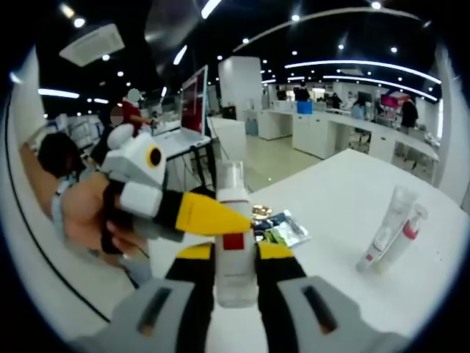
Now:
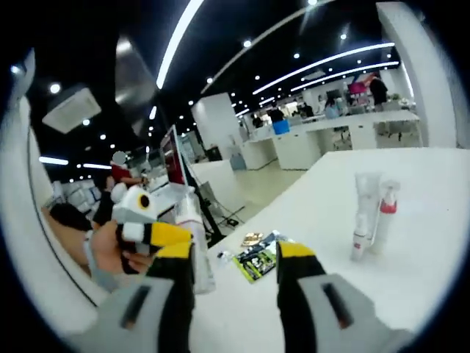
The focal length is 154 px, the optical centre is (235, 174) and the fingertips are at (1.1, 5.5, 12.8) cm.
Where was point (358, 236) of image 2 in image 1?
[375, 248]
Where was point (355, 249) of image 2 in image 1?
[364, 260]
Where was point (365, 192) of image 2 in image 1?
[398, 207]
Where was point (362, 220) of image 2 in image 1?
[385, 235]
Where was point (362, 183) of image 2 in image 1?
[398, 196]
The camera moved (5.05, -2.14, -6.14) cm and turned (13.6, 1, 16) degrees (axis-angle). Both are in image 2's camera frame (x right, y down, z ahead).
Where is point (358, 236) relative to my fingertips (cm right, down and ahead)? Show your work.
In image 1: (375, 248)
Lens distortion: too large to triangulate
Estimated depth: about 20.3 cm
Right of the camera: about 22.9 cm
Down from the camera: about 11.5 cm
Offset = (right, down, depth) - fingertips = (22.9, 11.5, 20.3) - (1.1, 5.5, 12.8) = (21.8, 6.0, 7.5) cm
Between the fingers? no
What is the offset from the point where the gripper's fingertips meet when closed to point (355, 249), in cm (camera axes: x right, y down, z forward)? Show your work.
In image 1: (364, 260)
Lens distortion: too large to triangulate
Estimated depth: about 21.3 cm
Right of the camera: about 24.1 cm
Down from the camera: about 15.1 cm
Offset = (right, down, depth) - fingertips = (24.1, 15.1, 21.3) - (1.1, 5.5, 12.8) = (23.0, 9.6, 8.5) cm
Between the fingers? no
